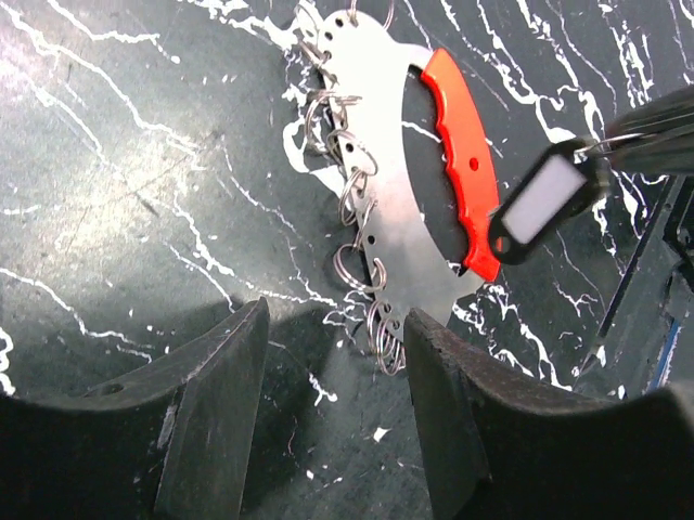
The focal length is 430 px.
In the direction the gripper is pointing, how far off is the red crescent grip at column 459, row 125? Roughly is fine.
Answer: 107 mm.
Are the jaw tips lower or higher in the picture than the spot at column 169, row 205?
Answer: Lower.
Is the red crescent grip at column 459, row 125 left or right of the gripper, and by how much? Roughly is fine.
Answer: 61 mm right.
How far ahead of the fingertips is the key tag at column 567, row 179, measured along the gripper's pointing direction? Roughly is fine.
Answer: 23 mm.
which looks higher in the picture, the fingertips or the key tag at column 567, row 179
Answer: The key tag at column 567, row 179.
